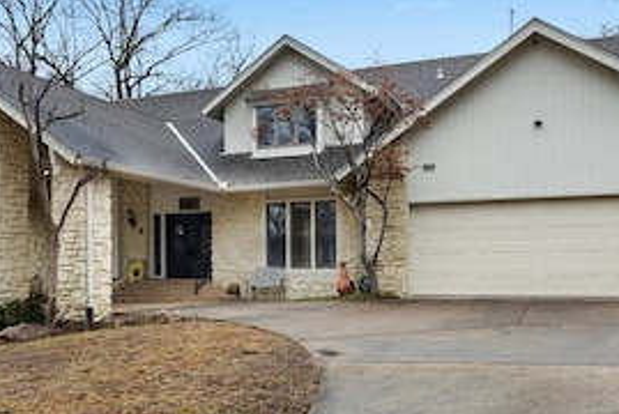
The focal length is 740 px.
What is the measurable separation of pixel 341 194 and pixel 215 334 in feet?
23.7

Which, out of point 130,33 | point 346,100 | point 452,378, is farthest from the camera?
point 130,33

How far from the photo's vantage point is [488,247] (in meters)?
15.6

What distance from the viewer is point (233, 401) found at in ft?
20.0

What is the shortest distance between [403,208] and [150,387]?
10.4 m

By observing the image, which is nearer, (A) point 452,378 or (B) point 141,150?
(A) point 452,378

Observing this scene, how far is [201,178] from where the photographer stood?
17589 millimetres

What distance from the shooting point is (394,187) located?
16.3 metres

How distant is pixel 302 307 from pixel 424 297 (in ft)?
9.29

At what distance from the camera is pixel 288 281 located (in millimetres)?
17531

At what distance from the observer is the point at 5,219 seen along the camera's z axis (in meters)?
15.0

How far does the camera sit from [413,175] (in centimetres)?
1618

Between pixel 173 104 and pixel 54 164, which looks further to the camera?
pixel 173 104

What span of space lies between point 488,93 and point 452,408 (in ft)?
35.5

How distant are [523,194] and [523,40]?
9.98ft

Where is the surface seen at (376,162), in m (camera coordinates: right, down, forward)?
(1.38, -0.91, 15.91)

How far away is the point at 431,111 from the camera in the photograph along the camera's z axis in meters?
15.9

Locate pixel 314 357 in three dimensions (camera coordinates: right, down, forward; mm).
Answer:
(42, 1715, 8271)

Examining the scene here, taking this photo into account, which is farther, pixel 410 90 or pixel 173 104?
pixel 173 104

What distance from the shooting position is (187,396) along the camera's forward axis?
6121 mm

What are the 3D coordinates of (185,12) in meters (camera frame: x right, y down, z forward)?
(-5.40, -8.26, 32.35)

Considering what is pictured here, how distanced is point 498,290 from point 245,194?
650 cm

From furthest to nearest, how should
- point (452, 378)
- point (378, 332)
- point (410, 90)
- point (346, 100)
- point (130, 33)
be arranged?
point (130, 33)
point (410, 90)
point (346, 100)
point (378, 332)
point (452, 378)
